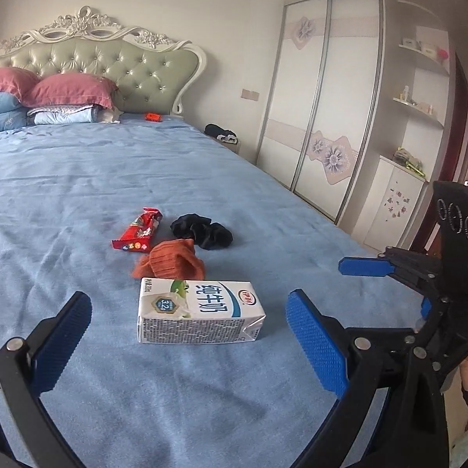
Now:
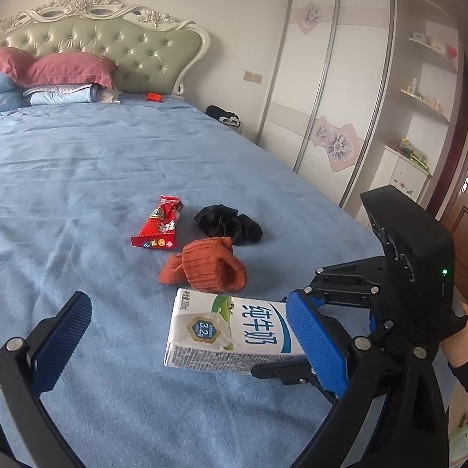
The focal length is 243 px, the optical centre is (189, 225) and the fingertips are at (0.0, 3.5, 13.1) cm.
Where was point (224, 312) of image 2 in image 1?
[181, 292]
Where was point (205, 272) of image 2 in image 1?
[167, 267]
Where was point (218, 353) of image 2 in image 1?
[178, 321]
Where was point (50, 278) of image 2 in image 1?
[42, 272]
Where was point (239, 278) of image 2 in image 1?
[198, 273]
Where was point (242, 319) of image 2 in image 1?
[196, 295]
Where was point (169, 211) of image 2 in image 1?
[148, 220]
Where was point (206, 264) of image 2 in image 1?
[168, 260]
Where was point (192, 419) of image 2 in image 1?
[145, 388]
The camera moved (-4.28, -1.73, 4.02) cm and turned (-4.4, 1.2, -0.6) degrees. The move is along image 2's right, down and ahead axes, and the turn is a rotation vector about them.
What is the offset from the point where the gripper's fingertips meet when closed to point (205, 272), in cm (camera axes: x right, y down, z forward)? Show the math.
Same point in image 1: (167, 267)
Lens distortion: small
Corrected for the turn = (167, 267) rotated by (4.4, -1.2, 0.6) degrees = (162, 248)
Disparity in x = 162 - 205 = -43 px
Pixels from centre = 162 - 189 = -27 px
Depth = (focal length * move right - pixels from centre * move ahead) / disparity = (243 * (-4.28) - (-27) * 4.02) / (-43) = (-1040.04 - (-108.54)) / (-43) = -931.5 / (-43) = 21.7 cm
Right of the camera = (x - centre x) * depth / focal length = (205 - 189) * 21.7 / 243 = 1.4 cm
Down from the camera = (y - centre y) * depth / focal length = (272 - 225) * 21.7 / 243 = 4.2 cm
Offset = (right, down, depth) - fingertips = (1.4, 4.2, 21.7) - (0.0, 3.5, 13.1) = (1.4, 0.7, 8.6) cm
Between the fingers? no
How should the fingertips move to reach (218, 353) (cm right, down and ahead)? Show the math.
Same point in image 1: (178, 321)
Lens distortion: too large to triangulate
Estimated depth ~ 14.4 cm
Right of the camera ~ 1.9 cm
Down from the camera ~ 8.4 cm
Offset = (right, down, depth) - fingertips = (1.9, 8.4, 14.4) - (0.0, 3.5, 13.1) = (1.9, 4.9, 1.3) cm
Between the fingers? no
